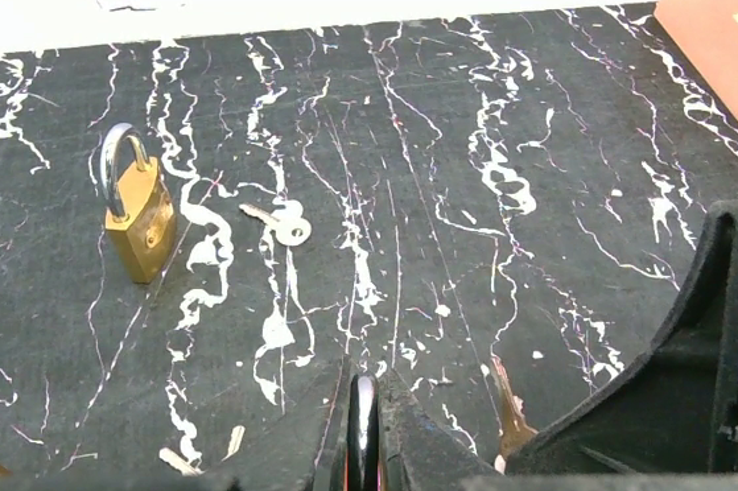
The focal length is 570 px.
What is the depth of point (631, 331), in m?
0.276
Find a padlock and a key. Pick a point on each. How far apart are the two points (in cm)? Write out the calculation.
Padlock: at (139, 222), depth: about 25.6 cm
Key: at (291, 229), depth: about 30.2 cm
Offset in the image plane: about 6.2 cm
Depth offset = 30.2 - 25.6 = 4.6 cm
Total distance = sqrt(offset in the image plane^2 + depth offset^2) = sqrt(6.2^2 + 4.6^2) = 7.7 cm
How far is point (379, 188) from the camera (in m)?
0.323
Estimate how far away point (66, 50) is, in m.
0.384
